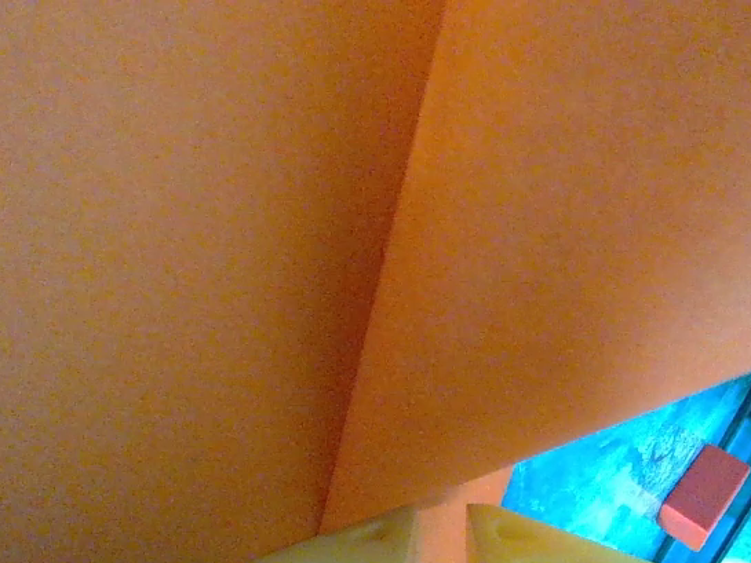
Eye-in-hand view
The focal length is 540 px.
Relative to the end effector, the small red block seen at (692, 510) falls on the right.
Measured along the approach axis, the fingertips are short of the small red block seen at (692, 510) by 18.5cm.
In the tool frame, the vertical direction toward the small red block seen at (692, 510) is down.
